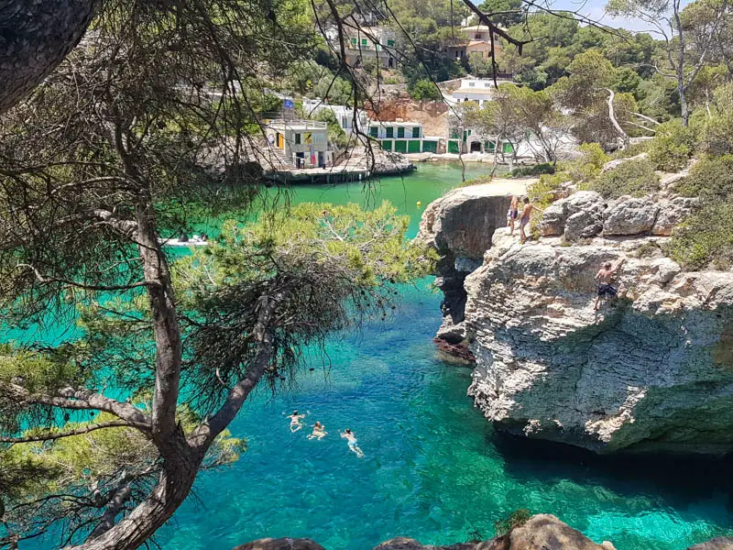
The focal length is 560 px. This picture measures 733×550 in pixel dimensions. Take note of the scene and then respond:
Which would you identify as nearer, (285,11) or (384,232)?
(285,11)

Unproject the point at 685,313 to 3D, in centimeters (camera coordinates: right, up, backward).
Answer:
(532, -65, -937)

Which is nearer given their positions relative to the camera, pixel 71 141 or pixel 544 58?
pixel 71 141

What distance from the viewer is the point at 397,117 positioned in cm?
5248

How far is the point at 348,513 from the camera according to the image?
35.9ft

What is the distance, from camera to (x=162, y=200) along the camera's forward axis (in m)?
4.95

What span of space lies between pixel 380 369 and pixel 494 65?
14.0 m

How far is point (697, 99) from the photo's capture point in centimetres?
2354

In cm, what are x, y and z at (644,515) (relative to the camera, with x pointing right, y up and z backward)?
(530, -459, -1071)

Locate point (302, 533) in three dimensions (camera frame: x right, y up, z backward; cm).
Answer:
(-119, -481, -1036)

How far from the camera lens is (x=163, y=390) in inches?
146

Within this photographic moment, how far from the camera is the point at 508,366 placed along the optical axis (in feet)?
39.6

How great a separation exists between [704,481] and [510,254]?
20.5ft

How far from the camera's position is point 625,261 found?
32.6ft

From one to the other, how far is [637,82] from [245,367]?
1608 inches

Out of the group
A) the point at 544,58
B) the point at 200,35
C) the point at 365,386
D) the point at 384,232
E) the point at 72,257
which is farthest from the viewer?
the point at 544,58

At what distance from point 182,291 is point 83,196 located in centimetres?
264

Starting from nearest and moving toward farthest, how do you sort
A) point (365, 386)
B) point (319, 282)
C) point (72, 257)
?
point (72, 257) < point (319, 282) < point (365, 386)

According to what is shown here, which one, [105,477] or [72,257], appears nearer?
[72,257]

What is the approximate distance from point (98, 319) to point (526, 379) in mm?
8687

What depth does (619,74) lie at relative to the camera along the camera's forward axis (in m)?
36.7

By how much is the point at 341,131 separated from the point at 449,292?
967 inches

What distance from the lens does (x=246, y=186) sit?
4.65m
